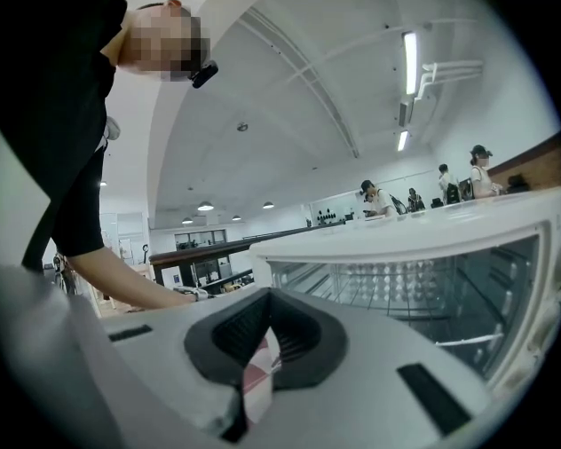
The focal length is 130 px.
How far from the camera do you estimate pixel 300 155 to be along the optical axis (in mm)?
4427

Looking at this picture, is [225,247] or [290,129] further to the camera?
[290,129]

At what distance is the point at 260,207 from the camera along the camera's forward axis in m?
6.452

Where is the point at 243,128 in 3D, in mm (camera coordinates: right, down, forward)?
(-617, -1663, 1961)

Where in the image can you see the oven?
(413, 238)

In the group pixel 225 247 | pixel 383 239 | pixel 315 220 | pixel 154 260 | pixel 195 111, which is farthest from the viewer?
pixel 315 220

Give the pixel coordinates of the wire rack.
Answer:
(391, 295)

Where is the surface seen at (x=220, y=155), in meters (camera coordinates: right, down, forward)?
(-1.780, -2.075, 3.537)

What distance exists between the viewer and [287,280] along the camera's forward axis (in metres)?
0.225

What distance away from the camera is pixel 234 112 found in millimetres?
2179

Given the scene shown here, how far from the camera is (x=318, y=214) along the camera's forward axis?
5.954m

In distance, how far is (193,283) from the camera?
637 millimetres

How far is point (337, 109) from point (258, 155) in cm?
264.5

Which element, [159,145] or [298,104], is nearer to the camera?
[159,145]

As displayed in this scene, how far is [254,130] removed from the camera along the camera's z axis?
2.873m

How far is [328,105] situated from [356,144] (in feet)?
6.845

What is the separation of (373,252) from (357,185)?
5787mm

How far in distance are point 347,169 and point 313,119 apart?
2918 millimetres

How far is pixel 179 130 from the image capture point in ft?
7.113
